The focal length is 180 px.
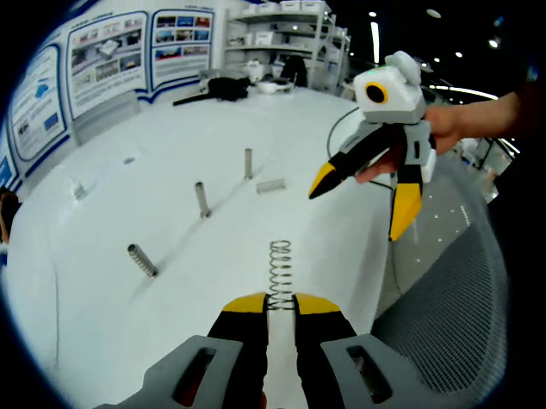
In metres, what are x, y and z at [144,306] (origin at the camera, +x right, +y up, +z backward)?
(-0.153, -0.120, -0.151)

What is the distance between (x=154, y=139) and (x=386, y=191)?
2.133ft

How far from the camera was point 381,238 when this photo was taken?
0.26 m

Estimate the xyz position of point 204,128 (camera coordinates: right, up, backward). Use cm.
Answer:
(-21.5, 23.8, -51.1)

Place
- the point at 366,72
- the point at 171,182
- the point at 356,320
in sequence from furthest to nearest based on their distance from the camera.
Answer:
the point at 171,182
the point at 356,320
the point at 366,72

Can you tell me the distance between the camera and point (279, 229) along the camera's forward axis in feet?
0.84

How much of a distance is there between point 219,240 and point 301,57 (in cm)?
243.9

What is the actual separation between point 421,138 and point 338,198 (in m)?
0.20

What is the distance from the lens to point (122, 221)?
0.23 m

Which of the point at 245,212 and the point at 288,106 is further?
the point at 288,106

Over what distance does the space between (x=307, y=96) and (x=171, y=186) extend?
1.18m

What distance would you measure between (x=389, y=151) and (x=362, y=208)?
141mm

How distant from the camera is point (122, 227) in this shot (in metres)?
0.22

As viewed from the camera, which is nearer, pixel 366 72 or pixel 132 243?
pixel 366 72

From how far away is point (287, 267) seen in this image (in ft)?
0.70

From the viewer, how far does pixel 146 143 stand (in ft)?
1.44

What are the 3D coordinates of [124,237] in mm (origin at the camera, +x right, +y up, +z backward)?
(-232, -49, -212)

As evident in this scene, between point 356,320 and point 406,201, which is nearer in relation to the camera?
point 406,201

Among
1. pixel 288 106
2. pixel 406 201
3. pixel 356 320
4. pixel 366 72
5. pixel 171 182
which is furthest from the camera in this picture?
pixel 288 106

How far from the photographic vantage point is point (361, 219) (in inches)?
11.20

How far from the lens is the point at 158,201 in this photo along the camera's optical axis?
27.4 centimetres

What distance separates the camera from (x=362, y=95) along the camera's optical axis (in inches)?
6.16

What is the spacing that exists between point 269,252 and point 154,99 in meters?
2.38
